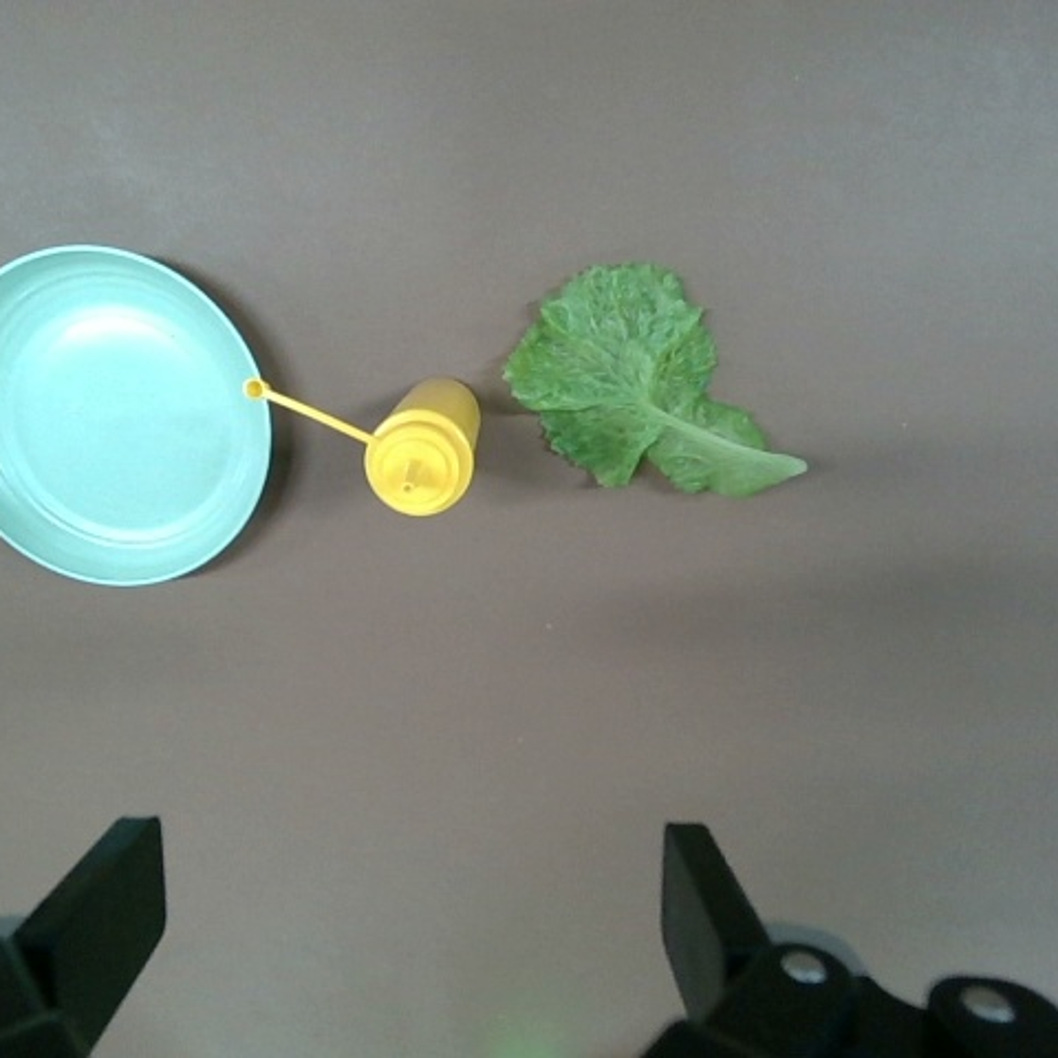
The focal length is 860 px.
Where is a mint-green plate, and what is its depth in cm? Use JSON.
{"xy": [106, 441], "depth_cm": 51.8}
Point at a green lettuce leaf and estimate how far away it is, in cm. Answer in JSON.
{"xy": [616, 362], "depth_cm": 47.9}
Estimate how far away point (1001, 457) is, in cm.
50.0
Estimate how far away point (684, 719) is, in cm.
55.7
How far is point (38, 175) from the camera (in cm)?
48.1
